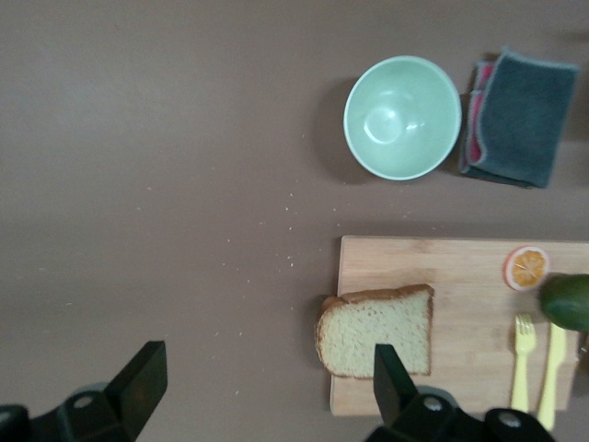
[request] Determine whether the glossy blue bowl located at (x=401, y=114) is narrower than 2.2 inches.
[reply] No
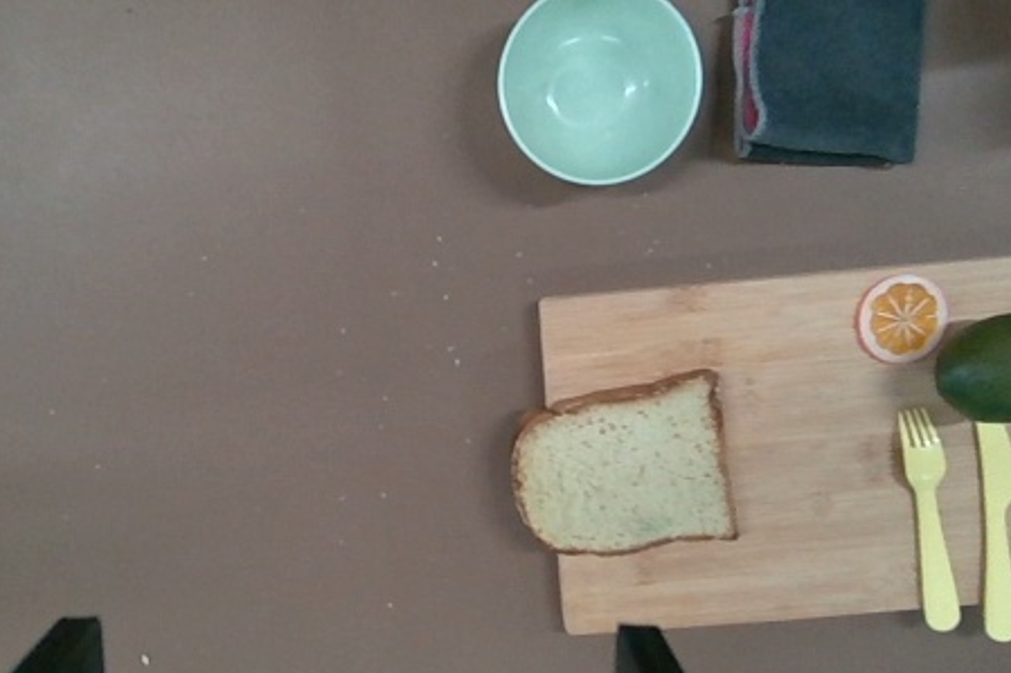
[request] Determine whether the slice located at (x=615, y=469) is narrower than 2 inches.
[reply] No
